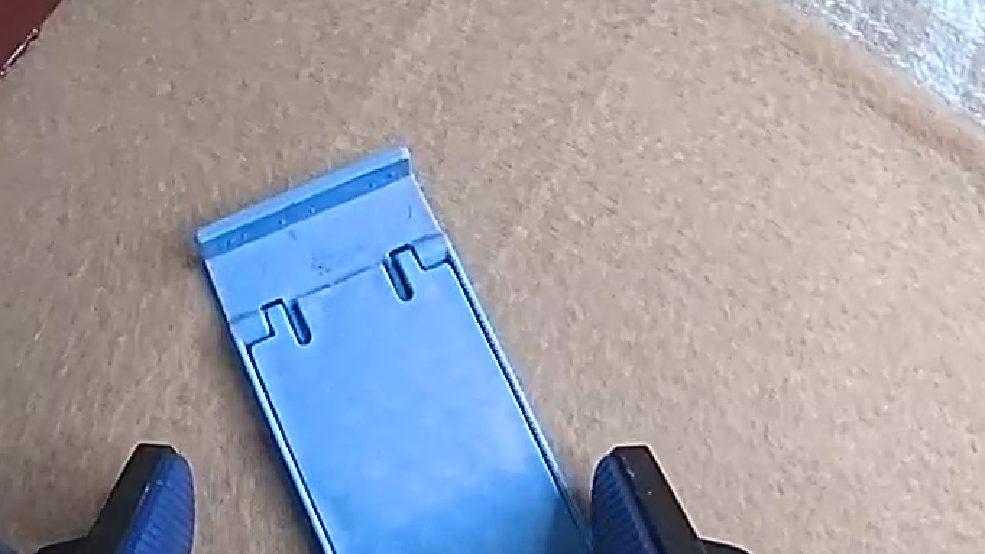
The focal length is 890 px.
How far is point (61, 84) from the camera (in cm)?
15.2
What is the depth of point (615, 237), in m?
0.142
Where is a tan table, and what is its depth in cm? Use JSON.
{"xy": [893, 388], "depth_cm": 13.2}
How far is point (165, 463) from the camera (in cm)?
11.3
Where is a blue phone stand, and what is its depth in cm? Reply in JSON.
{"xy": [401, 446], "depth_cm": 12.7}
